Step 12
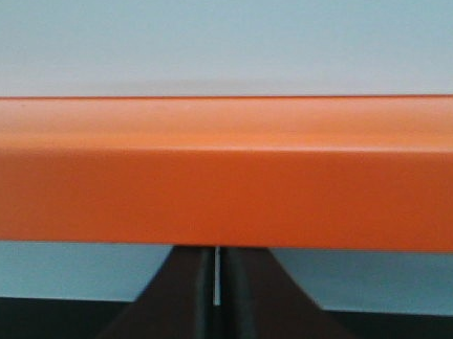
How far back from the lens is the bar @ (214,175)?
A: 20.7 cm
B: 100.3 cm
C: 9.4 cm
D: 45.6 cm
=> C: 9.4 cm
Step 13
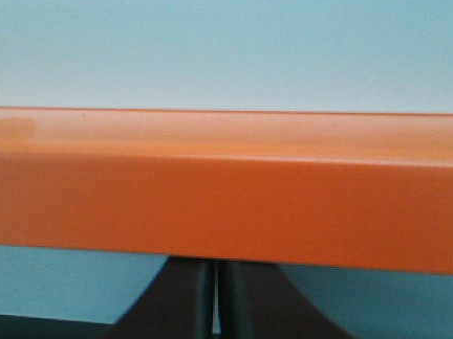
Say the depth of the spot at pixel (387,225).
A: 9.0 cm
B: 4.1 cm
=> A: 9.0 cm
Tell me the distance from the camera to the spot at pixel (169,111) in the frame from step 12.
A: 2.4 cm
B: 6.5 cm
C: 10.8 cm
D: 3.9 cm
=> C: 10.8 cm
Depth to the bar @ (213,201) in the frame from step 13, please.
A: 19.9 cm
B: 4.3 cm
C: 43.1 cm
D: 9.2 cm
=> D: 9.2 cm
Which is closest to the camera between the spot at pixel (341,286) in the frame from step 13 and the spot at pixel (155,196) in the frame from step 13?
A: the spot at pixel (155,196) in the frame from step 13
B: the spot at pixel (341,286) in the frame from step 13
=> A: the spot at pixel (155,196) in the frame from step 13
